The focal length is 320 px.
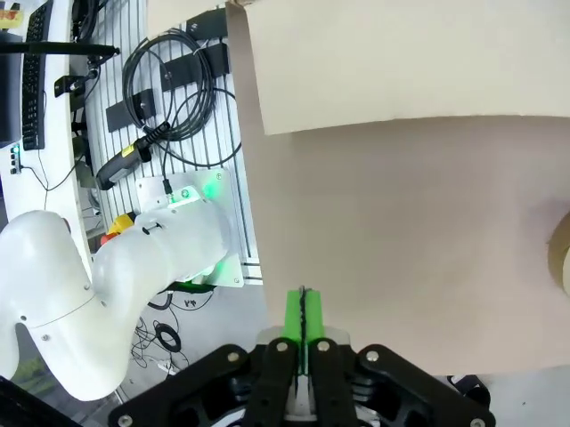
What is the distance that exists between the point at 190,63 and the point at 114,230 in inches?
15.83

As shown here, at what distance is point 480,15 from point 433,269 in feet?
0.925

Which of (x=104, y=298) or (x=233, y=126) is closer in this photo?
(x=104, y=298)

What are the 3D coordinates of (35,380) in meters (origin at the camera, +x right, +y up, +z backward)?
(-1.999, -1.268, -1.718)

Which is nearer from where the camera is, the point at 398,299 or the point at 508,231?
the point at 508,231

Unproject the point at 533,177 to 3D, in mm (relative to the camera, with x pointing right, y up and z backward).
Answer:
(279, 50, -280)

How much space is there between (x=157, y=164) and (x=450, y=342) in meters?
0.621

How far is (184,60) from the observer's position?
0.527 meters

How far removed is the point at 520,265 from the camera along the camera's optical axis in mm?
309

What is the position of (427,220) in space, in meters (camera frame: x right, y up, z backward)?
(0.162, 0.001, -0.339)

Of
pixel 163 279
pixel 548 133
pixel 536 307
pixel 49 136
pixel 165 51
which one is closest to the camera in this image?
pixel 548 133

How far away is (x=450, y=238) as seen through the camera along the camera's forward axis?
1.100 ft

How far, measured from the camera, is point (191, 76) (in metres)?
0.535

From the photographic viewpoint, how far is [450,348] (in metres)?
0.369

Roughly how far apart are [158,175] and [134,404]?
608 millimetres

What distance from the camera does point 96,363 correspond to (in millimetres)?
325

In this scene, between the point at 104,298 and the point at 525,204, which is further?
the point at 104,298

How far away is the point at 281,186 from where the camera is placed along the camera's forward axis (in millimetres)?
391

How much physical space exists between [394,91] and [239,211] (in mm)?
413

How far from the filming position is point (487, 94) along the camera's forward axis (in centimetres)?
19.9

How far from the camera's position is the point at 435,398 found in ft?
0.242

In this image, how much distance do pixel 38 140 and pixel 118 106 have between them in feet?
1.011

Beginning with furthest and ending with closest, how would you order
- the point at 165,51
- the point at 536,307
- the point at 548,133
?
the point at 165,51 > the point at 536,307 > the point at 548,133
